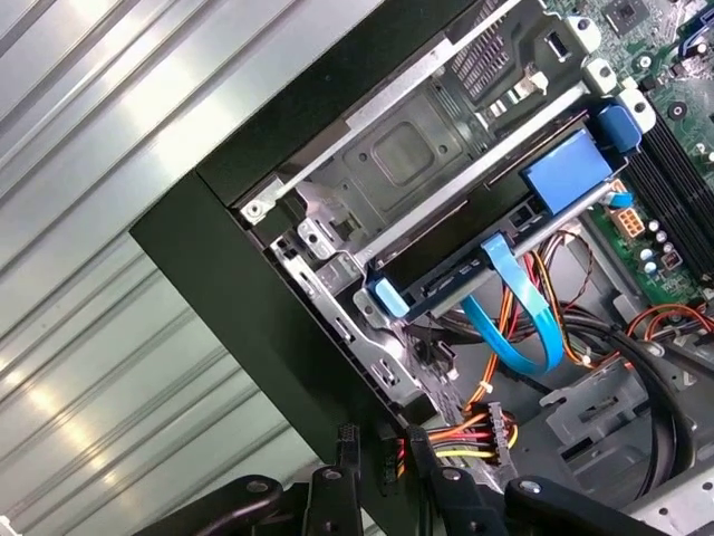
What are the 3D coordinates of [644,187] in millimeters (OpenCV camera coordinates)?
(190, -57, 289)

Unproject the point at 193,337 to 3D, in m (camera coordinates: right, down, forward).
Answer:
(-0.131, 0.051, 0.353)

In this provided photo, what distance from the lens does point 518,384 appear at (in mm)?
338

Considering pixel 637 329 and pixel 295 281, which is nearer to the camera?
pixel 295 281

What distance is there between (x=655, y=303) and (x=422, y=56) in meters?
0.264

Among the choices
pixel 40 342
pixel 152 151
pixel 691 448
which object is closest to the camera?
pixel 691 448

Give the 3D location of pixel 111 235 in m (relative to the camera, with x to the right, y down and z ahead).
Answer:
(-0.193, -0.030, 0.343)

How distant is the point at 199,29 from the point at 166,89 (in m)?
0.049

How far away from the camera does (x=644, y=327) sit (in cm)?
31.1

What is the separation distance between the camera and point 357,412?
16.8 cm

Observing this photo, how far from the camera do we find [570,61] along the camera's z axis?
16.5cm

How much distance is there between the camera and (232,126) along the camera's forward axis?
32.5cm

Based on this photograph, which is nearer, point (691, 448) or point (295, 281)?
point (295, 281)

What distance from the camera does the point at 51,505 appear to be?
0.385 m

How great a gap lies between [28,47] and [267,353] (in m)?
0.321

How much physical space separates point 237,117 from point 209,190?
0.626 feet

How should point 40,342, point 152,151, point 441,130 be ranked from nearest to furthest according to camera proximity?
1. point 441,130
2. point 152,151
3. point 40,342

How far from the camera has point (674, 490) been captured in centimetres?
17.8

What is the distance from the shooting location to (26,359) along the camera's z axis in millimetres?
363

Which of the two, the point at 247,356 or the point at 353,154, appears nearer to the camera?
the point at 247,356

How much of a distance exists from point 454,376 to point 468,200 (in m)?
0.196

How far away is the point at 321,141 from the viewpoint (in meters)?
0.155

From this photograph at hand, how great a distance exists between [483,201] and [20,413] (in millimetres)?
418
